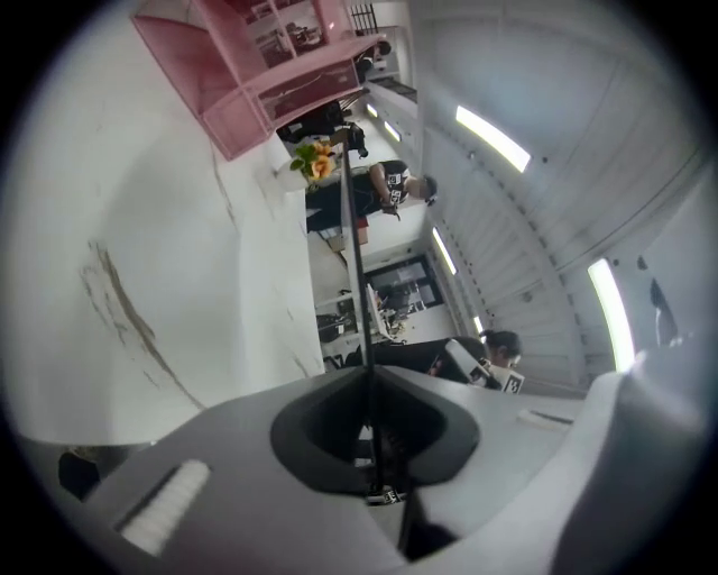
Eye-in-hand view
[request] Give me the range from the camera to point [487, 308].
[a] 6.5 metres
[b] 3.1 metres
[reply] [b]
[request] Any idea how far point [468, 291] is from point [451, 231]?
[a] 2.7 metres
[b] 1.5 metres
[reply] [b]
[request] What's the distance from my viewpoint to point [468, 291]?
[a] 0.8 metres
[b] 3.4 metres
[c] 2.1 metres
[d] 1.3 metres
[reply] [b]
[request] Which is further into the scene, point [331, 189] or point [223, 249]?
[a] point [223, 249]
[b] point [331, 189]
[reply] [b]
